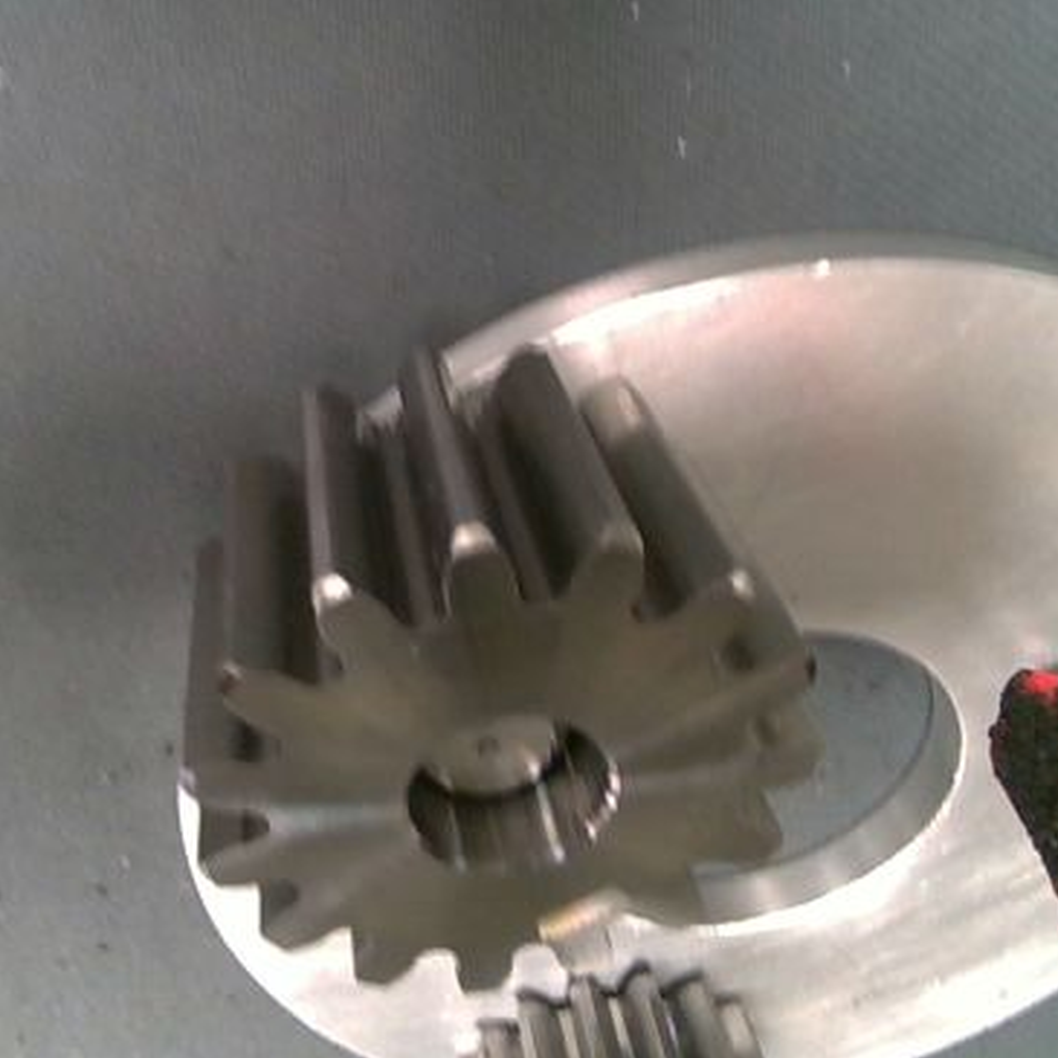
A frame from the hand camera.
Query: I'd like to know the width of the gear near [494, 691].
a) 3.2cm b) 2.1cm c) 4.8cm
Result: c)
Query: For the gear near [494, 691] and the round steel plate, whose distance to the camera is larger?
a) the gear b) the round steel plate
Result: b)
